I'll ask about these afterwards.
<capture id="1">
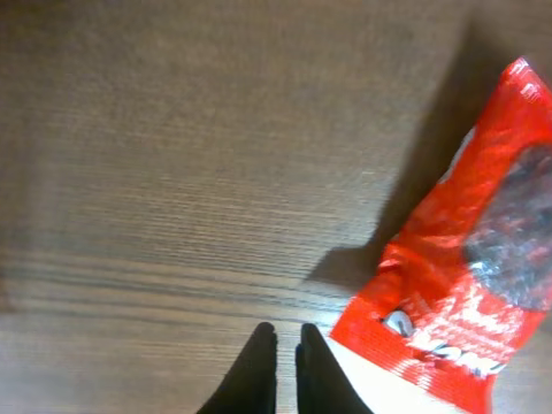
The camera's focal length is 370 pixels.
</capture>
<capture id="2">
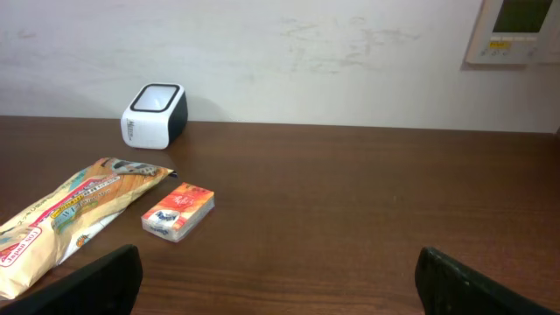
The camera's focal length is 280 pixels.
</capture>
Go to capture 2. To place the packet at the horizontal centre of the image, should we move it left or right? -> right
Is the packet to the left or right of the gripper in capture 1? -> right
